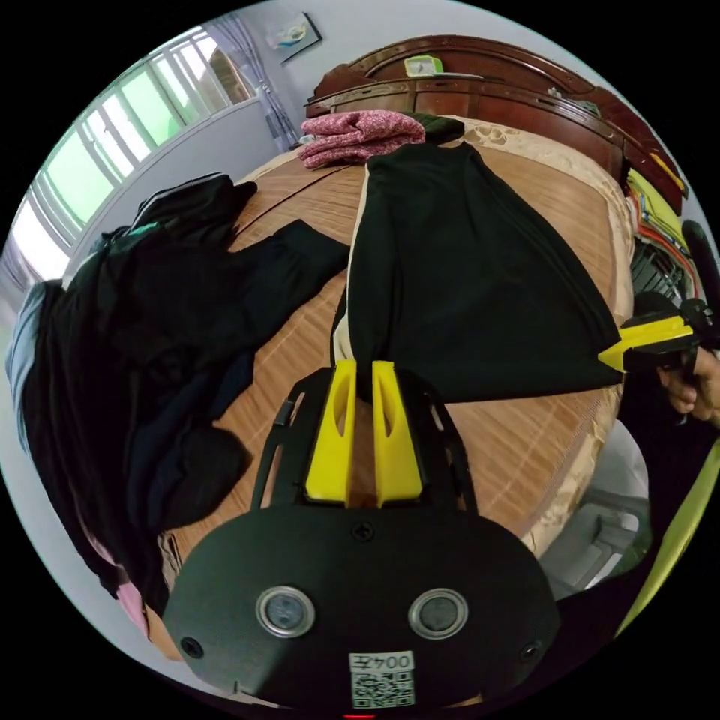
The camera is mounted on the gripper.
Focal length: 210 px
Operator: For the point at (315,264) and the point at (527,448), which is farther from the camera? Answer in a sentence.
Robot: The point at (315,264) is the farther one.
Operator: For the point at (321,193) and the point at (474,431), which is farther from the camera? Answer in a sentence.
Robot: The point at (321,193) is the farther one.
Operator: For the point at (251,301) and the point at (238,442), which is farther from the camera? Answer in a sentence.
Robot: The point at (251,301) is the farther one.
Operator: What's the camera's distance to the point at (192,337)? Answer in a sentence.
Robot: It's 0.27 m away.
